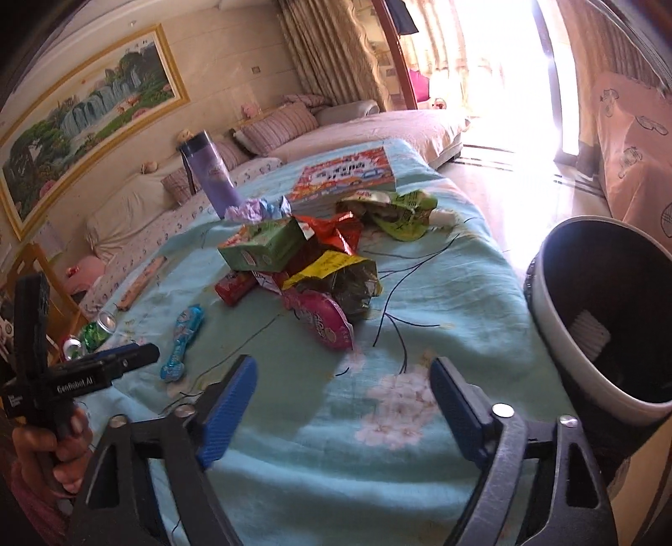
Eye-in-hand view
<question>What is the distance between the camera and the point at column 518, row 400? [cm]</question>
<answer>About 11.3 centimeters.</answer>
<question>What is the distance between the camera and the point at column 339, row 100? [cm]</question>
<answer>About 216.2 centimeters.</answer>
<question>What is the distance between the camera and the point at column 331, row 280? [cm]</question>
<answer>About 18.5 centimeters.</answer>
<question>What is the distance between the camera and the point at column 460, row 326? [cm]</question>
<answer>About 16.5 centimeters.</answer>
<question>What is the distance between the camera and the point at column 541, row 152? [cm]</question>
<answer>About 148.6 centimeters.</answer>
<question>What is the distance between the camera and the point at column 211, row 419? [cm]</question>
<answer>About 6.4 centimeters.</answer>
